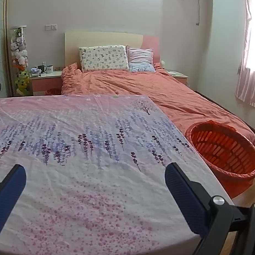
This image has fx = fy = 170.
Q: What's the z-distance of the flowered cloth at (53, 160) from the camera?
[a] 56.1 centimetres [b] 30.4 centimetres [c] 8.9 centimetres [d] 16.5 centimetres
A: [b] 30.4 centimetres
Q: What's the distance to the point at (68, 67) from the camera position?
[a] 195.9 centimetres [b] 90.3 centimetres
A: [a] 195.9 centimetres
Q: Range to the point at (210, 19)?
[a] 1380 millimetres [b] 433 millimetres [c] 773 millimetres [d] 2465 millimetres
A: [d] 2465 millimetres
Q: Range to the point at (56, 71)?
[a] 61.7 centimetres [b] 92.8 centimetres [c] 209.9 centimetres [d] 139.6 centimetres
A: [c] 209.9 centimetres
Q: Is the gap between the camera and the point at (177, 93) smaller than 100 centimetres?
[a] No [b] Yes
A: [a] No
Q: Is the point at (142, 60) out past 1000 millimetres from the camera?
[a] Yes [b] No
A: [a] Yes
